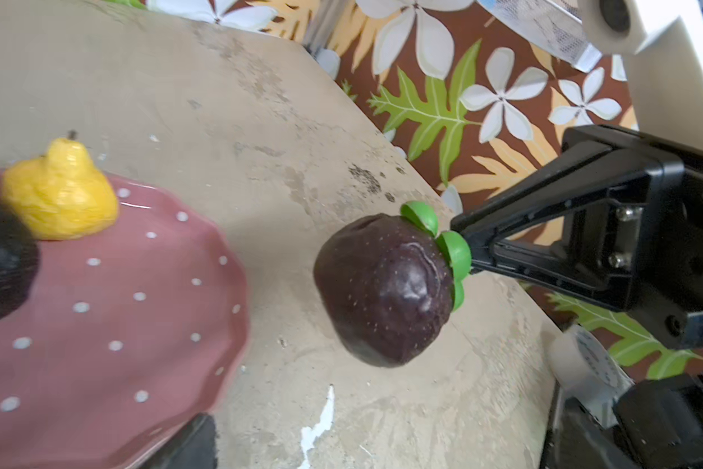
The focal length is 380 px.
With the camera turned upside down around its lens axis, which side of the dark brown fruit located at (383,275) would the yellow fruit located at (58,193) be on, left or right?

right

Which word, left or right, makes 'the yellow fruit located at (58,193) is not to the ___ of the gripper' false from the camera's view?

left

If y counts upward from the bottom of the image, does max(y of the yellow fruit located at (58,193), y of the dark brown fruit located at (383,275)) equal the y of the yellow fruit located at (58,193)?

yes

